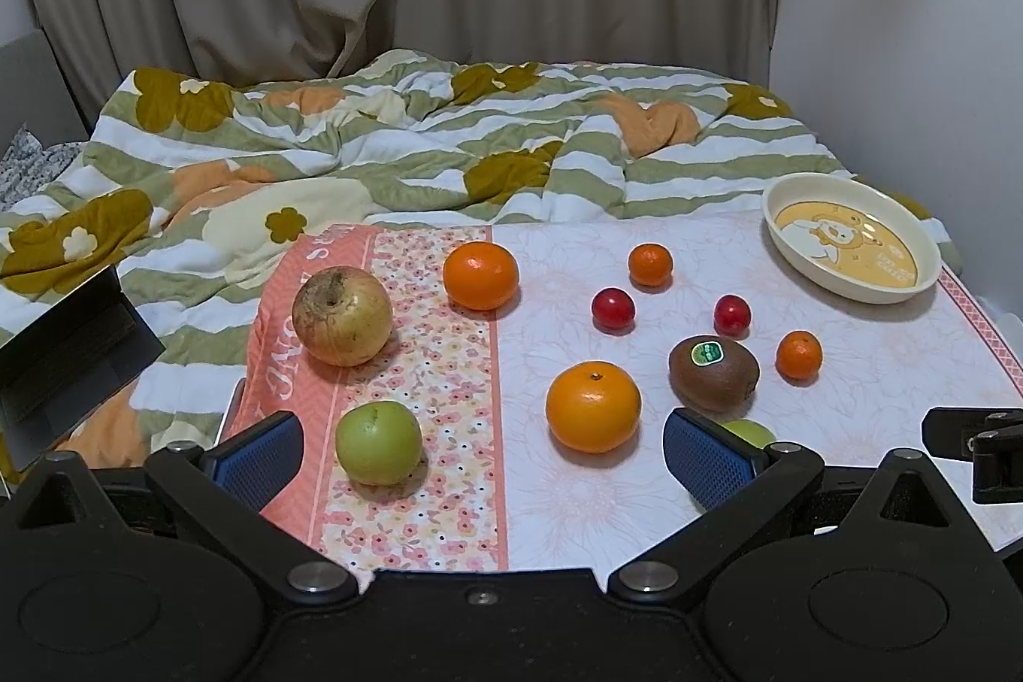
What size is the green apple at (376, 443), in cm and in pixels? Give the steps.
Physical span ≈ 5.1 cm
Endpoints: (335, 443), (422, 443)
Span in the image = 422 - 335 = 87 px
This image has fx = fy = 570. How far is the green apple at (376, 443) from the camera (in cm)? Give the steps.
Distance = focal length * physical span / span in the image = 570 * 5.1 / 87 = 33.4 cm
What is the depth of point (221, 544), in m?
0.067
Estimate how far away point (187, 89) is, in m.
1.052
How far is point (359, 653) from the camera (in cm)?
4.9
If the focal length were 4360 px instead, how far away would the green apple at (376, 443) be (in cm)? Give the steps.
Distance = focal length * physical span / span in the image = 4360 * 5.1 / 87 = 255.6 cm
